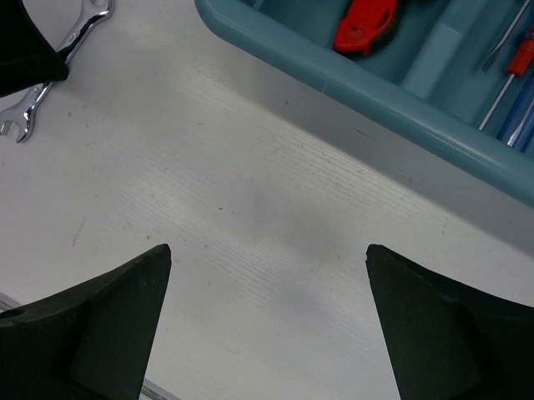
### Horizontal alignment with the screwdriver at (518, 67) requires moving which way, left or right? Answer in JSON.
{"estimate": "right"}

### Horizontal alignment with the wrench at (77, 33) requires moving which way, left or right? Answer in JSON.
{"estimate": "left"}

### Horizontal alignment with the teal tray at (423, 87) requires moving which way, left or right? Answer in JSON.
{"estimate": "right"}

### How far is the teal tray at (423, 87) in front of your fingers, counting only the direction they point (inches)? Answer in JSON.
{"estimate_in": 3.9}

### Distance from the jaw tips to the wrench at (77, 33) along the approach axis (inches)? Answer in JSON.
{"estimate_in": 7.9}

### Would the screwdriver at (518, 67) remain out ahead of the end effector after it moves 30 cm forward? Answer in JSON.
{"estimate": false}

